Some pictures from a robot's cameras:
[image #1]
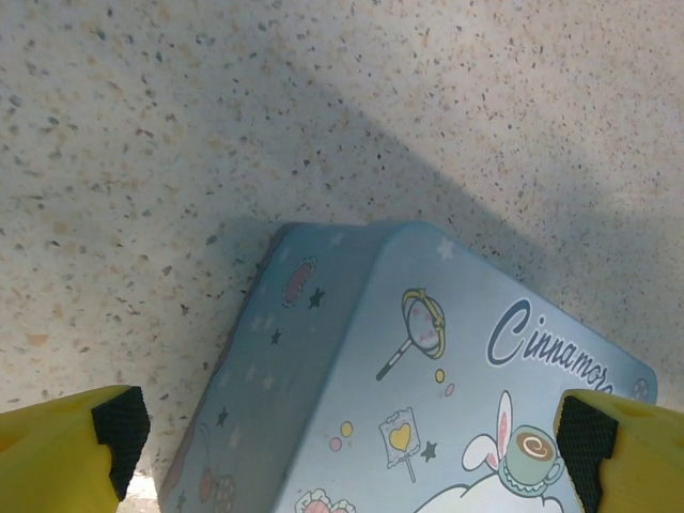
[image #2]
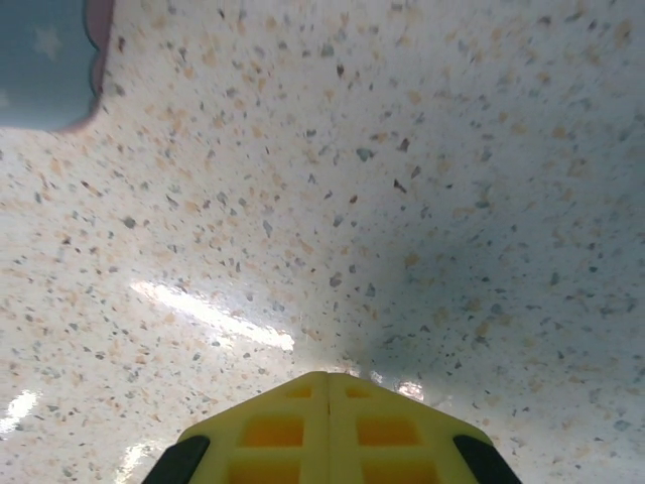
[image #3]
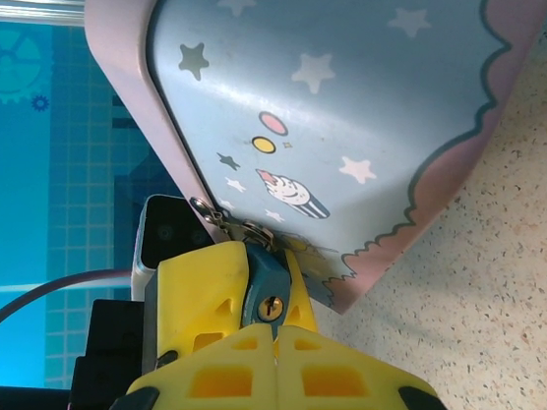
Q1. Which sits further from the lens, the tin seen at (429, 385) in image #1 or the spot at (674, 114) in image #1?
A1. Probably the spot at (674, 114) in image #1.

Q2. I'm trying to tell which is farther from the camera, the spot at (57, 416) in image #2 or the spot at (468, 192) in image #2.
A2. Probably the spot at (57, 416) in image #2.

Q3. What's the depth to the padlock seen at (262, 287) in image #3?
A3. The depth is 113 mm.

